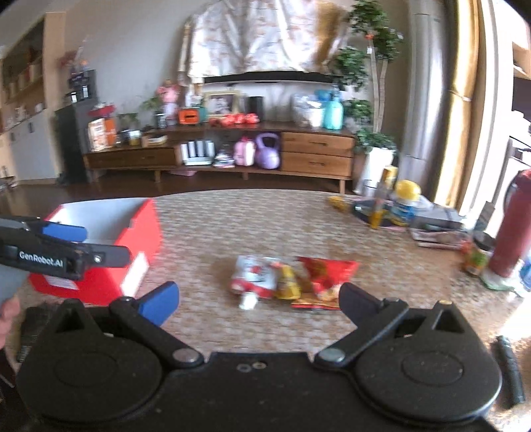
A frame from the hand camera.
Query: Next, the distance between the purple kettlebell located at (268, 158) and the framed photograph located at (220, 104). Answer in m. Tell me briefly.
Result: Best guess: 0.69 m.
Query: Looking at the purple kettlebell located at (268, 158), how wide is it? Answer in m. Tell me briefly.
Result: Close to 0.17 m.
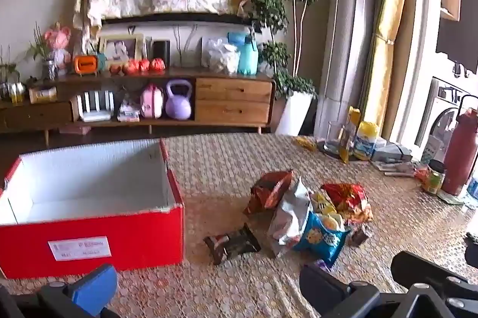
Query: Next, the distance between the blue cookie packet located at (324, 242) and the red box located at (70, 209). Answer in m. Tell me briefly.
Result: Best guess: 0.45 m.
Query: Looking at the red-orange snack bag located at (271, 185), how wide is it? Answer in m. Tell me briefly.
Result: Close to 0.05 m.
